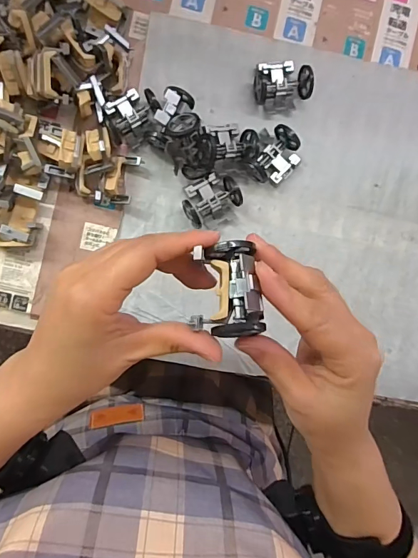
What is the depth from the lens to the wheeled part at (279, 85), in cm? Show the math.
Edge pixels: (252, 83), (314, 83)
Actual size across the view ≈ 5.5 cm
Size in pixels = 314 - 252 = 62 px
Focal length ≈ 400 px
Depth = focal length * actual size / size in pixels = 400 * 5.5 / 62 = 35.5 cm
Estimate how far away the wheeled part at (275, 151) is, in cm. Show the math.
Edge pixels: (278, 124), (277, 186)
Actual size across the view ≈ 5.5 cm
Size in pixels = sqrt((278 - 277)^2 + (186 - 124)^2) = 62 px
Depth = focal length * actual size / size in pixels = 400 * 5.5 / 62 = 35.5 cm
